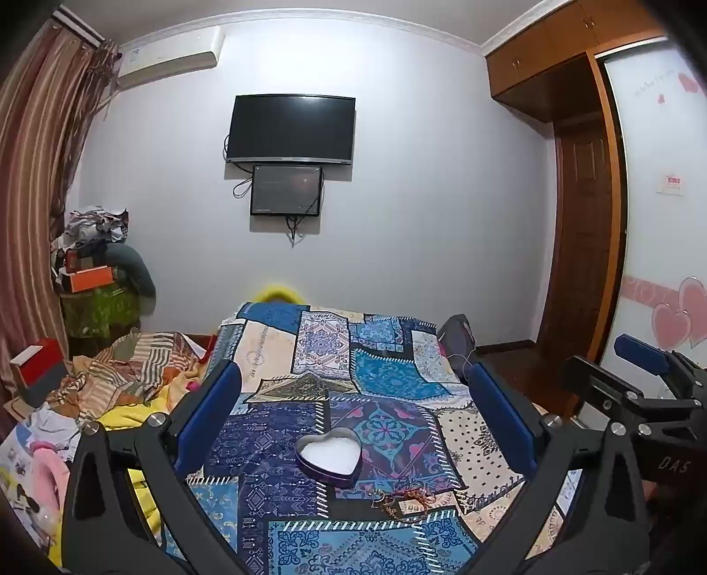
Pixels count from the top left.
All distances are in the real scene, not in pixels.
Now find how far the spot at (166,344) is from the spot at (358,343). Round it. The direct distance between the spot at (358,343) and the spot at (166,344) works out to 0.8 m.
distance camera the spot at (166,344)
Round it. The depth of the spot at (166,344) is 0.9 m.
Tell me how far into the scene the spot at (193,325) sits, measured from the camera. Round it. The spot at (193,325) lies at roughly 1.5 m from the camera.
